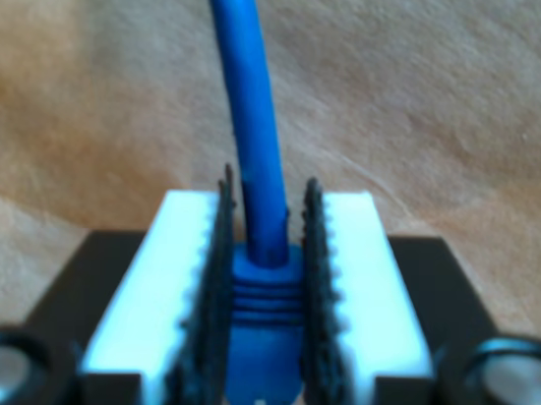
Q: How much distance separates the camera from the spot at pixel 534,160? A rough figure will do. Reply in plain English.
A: The estimated depth of the spot at pixel 534,160 from the camera is 95 mm.
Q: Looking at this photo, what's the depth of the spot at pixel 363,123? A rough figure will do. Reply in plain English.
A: In this image, the depth of the spot at pixel 363,123 is roughly 96 mm.
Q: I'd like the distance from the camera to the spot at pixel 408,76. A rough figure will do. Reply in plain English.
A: The scene depth at the spot at pixel 408,76 is 92 mm.
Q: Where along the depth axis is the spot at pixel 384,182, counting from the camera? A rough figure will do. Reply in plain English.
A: The depth of the spot at pixel 384,182 is 99 mm.
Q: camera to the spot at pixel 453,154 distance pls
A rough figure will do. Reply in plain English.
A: The camera is separated from the spot at pixel 453,154 by 96 mm.
